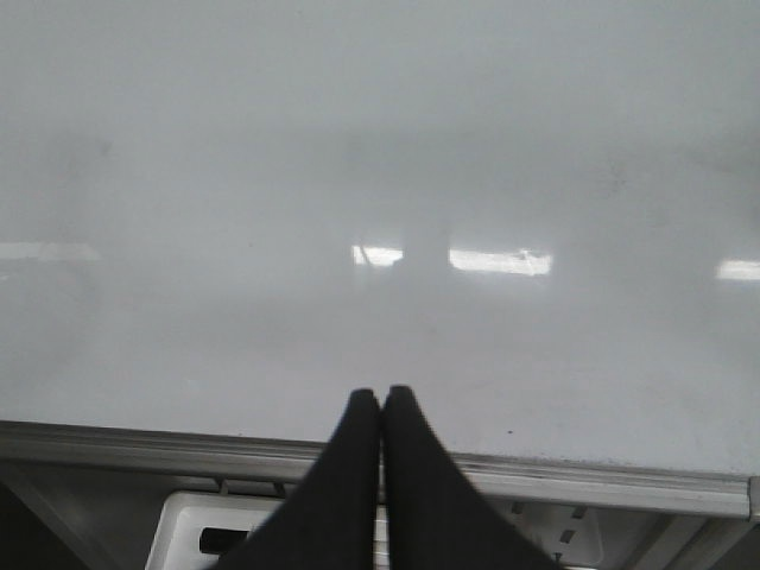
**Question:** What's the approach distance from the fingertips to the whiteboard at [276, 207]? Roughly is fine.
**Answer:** 16 cm

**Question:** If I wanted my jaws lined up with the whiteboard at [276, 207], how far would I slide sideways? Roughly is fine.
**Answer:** Left by 5 cm

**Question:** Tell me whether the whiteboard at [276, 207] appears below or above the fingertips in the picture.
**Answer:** Above

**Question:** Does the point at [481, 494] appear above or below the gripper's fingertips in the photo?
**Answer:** Below

